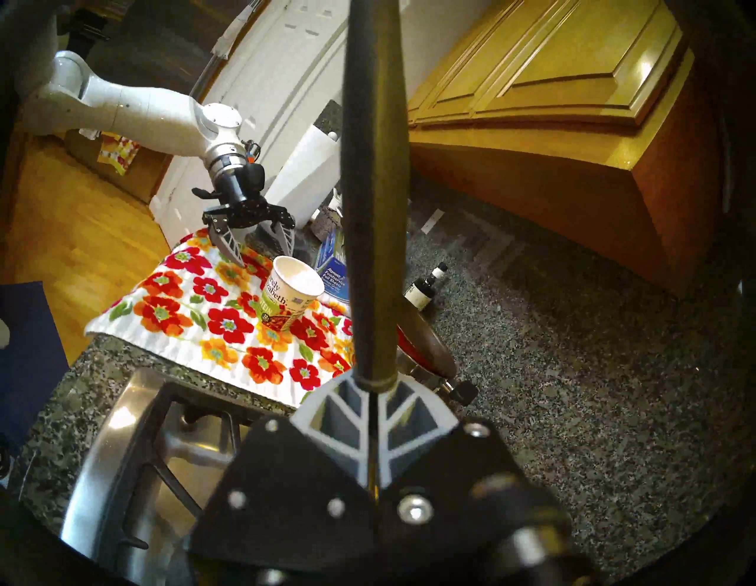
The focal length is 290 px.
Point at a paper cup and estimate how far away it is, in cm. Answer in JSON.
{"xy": [284, 285], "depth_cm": 41.4}
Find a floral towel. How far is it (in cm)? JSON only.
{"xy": [192, 312], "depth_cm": 36.5}
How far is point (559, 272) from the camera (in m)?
0.580
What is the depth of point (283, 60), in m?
1.437
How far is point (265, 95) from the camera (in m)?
1.484
